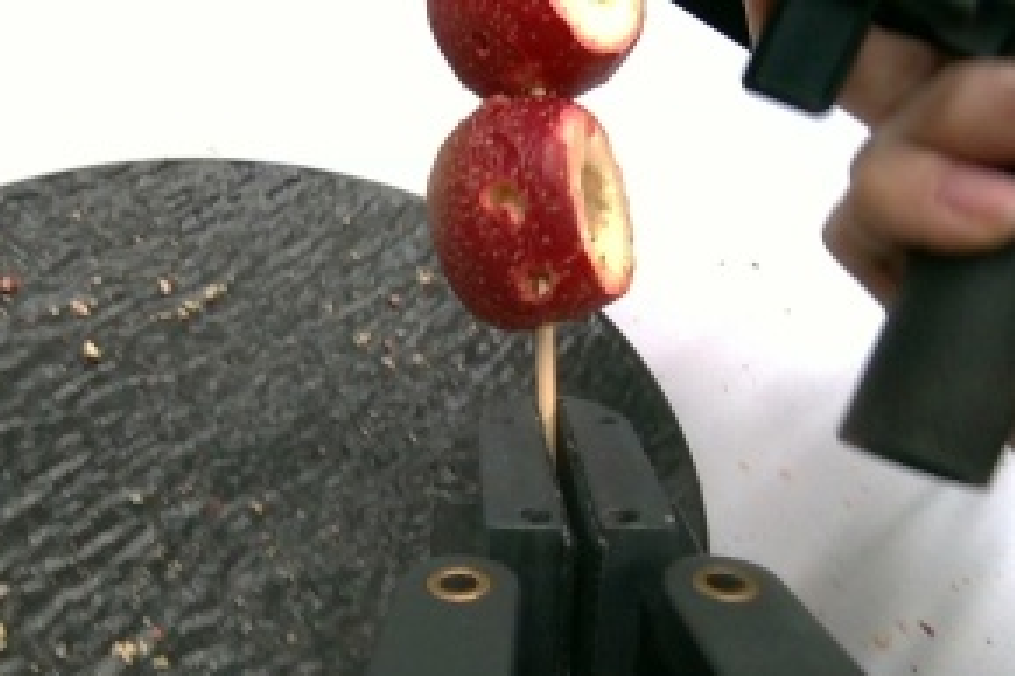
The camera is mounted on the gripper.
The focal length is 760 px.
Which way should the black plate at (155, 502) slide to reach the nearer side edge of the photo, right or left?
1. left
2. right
1
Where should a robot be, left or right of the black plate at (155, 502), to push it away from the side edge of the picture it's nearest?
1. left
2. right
1
